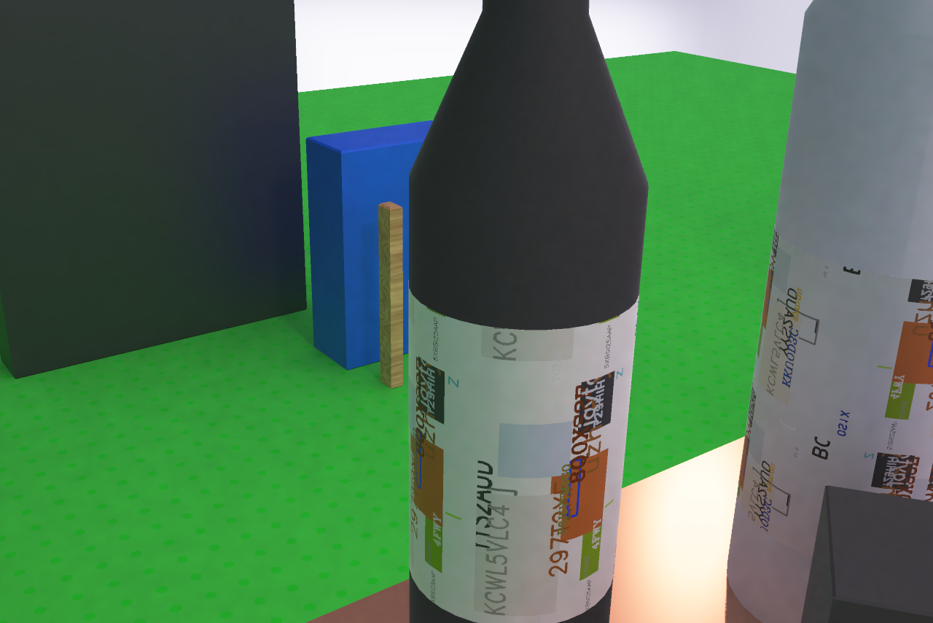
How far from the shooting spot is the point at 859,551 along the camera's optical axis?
307mm

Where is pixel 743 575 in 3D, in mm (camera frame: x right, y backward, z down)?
(113, -428, 108)

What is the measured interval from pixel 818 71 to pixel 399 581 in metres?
1.38

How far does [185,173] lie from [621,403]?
209.2cm

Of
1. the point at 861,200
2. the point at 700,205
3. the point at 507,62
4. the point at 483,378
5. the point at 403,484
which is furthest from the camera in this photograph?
the point at 700,205

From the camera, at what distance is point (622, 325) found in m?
0.33

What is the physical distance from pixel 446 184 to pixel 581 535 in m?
0.13

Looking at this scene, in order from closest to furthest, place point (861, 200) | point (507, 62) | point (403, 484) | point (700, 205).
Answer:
point (507, 62) < point (861, 200) < point (403, 484) < point (700, 205)

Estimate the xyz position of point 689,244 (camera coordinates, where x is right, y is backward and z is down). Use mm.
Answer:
(666, -3133, -202)

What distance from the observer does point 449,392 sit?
0.33 metres

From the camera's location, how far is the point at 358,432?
6.708ft

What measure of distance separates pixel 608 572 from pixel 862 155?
165 mm

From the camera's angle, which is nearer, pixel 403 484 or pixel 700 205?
pixel 403 484

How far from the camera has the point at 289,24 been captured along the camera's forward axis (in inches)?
91.63

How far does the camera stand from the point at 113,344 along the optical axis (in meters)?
2.33

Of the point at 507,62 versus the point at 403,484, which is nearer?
the point at 507,62

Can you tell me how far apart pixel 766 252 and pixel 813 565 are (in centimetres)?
285.3

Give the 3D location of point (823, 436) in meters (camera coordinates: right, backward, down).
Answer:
(0.129, -0.377, 0.045)

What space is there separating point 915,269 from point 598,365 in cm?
11.2

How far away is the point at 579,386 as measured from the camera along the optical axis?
12.73 inches

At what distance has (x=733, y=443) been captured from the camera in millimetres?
554

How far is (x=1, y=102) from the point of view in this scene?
2.02 meters
